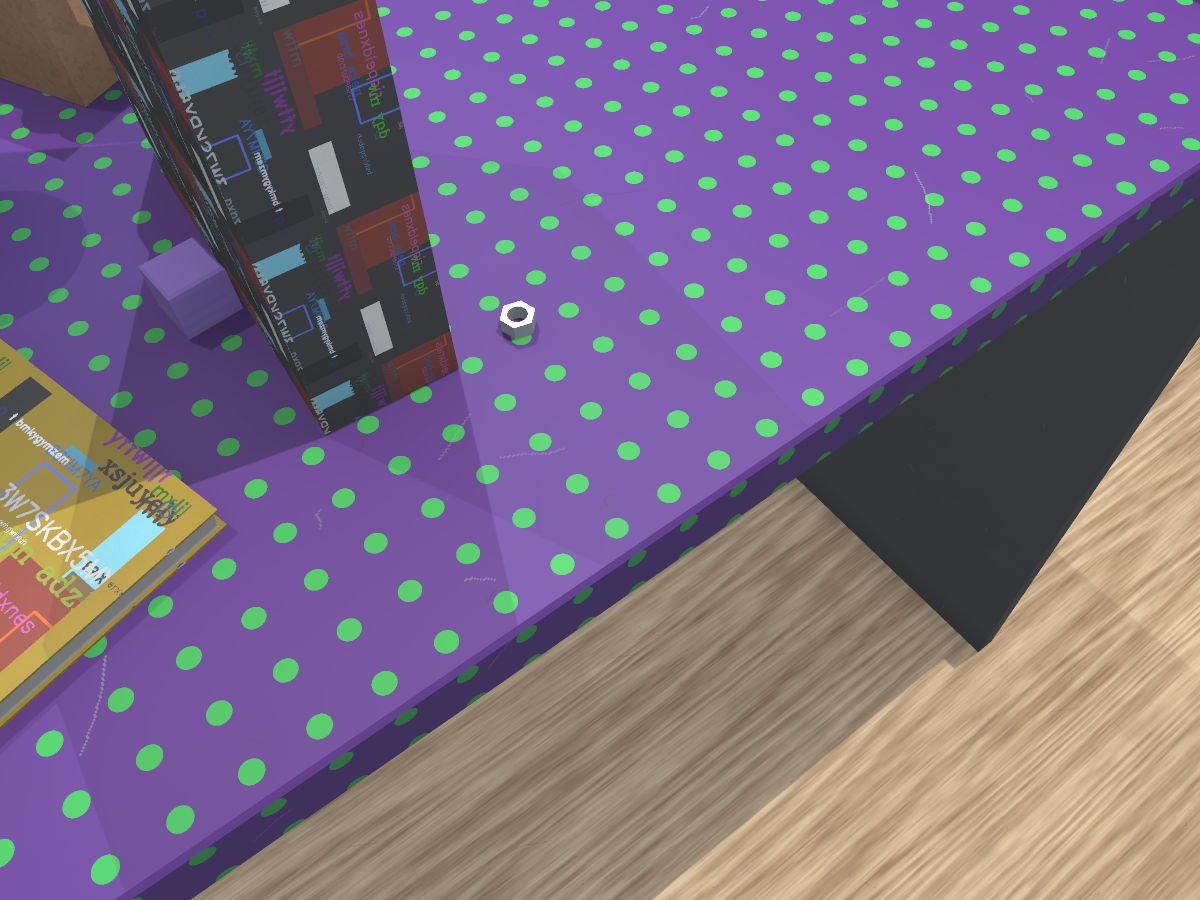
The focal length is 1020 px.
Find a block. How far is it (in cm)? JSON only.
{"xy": [191, 287], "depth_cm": 39.5}
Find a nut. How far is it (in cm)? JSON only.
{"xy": [515, 313], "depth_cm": 41.1}
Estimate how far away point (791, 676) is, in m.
1.02
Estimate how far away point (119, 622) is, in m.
0.34
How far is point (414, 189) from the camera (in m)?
0.32
